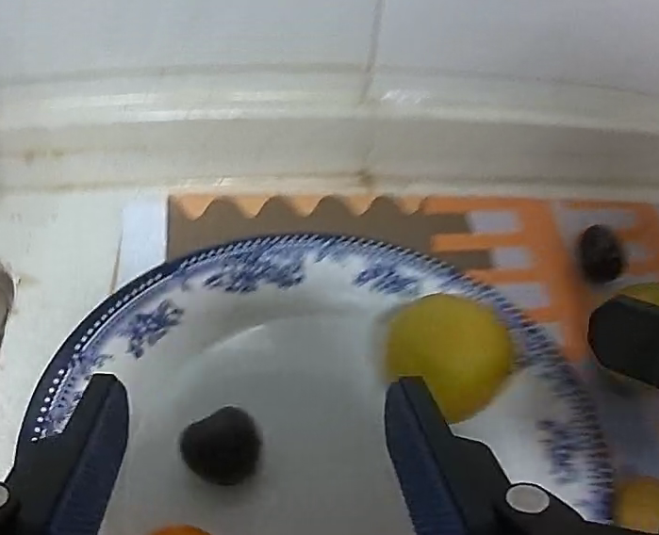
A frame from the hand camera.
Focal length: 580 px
is the large yellow citrus at (445,356) further away than 10 cm from cam
Yep.
Looking from the camera, how much further away is the blue-and-white plate at (169,316) than the dark plum at (222,445)? Report lengths in centimetres.
~4.9 cm.
In this picture, how far from the camera is the spot at (576,213)? Report lengths in centimetres.
~31.7 cm.
For this image, determine the depth of the spot at (41,95). Report lengths in centimetres.
~26.3 cm.
Which one is less deep in the scene, the spot at (239,172) or the spot at (10,437)?
The spot at (10,437).
Where along the depth axis is the spot at (644,134), counting from the camera? Report lengths in centimetres.
~33.0 cm.
